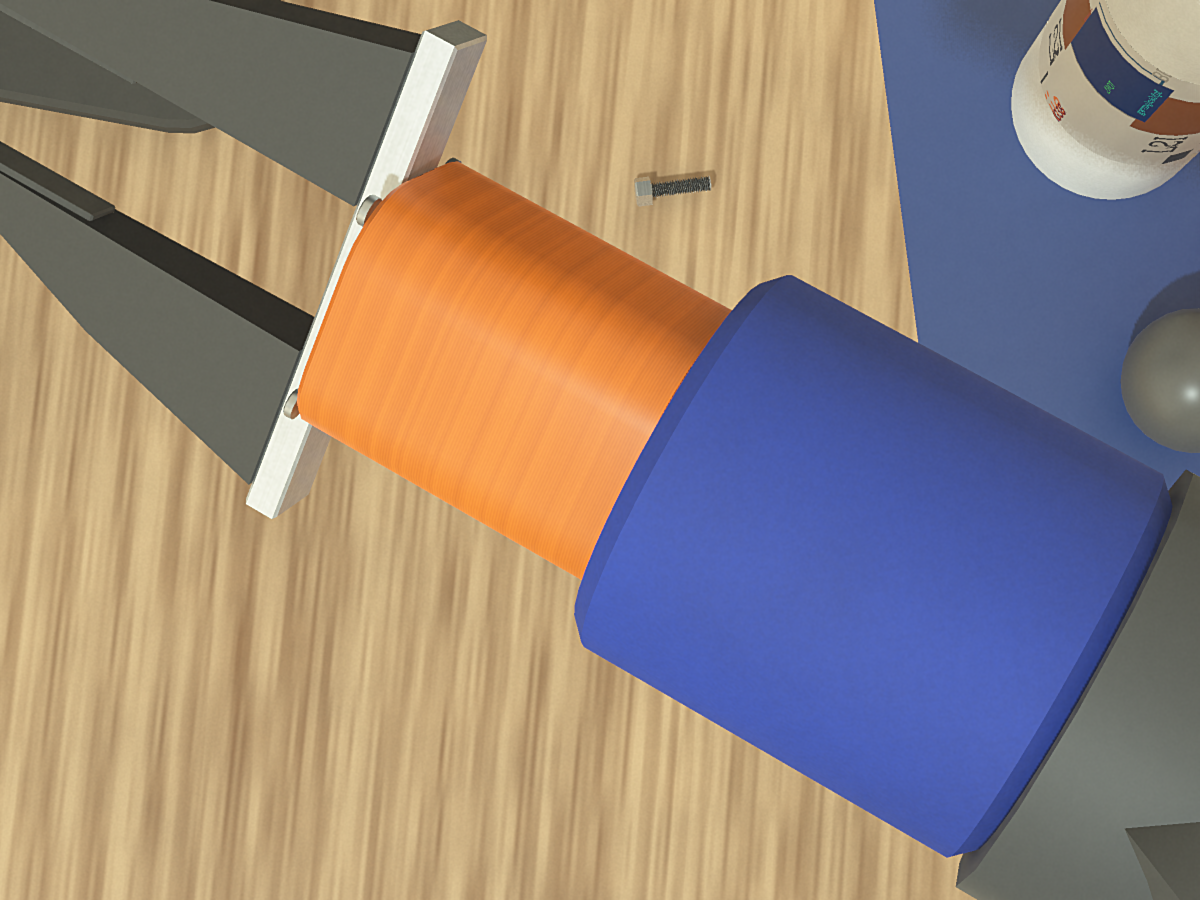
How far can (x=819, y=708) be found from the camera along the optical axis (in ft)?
0.943

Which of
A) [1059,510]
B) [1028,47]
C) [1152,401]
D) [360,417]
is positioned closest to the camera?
[1059,510]

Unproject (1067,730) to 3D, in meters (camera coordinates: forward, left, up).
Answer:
(0.273, -0.061, -0.037)

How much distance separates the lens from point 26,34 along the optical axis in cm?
64.2

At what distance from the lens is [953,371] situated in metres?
0.300

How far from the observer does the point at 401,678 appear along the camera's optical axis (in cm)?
62.7

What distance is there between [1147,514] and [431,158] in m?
0.118

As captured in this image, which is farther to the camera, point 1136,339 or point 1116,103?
point 1136,339

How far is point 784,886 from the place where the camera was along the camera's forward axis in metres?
0.620

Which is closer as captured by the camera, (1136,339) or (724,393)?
(724,393)

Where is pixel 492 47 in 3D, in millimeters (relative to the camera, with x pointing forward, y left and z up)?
(653, 34, 126)

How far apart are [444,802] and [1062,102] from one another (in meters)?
0.273

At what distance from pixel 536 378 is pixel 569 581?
0.335 metres

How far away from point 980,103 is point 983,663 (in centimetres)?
40.4

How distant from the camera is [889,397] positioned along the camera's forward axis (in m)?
0.289

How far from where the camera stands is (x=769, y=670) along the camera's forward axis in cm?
28.8

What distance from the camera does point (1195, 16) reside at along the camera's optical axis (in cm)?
50.3

